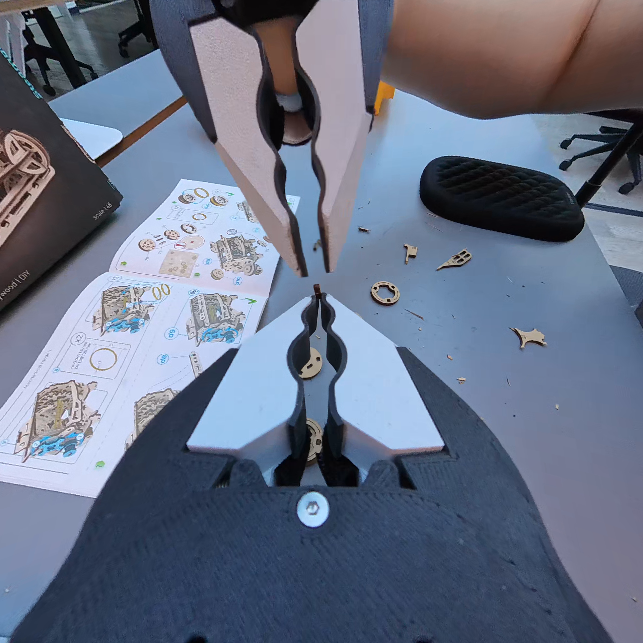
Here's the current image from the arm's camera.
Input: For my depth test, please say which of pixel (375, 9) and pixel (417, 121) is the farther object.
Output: Pixel (417, 121).
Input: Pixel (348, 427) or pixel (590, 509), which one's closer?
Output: Pixel (348, 427).
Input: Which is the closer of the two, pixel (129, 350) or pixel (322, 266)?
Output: Pixel (129, 350).
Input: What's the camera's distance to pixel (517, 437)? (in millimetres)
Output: 183 millimeters.
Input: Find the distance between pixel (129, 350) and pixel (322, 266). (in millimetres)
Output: 169 millimeters.
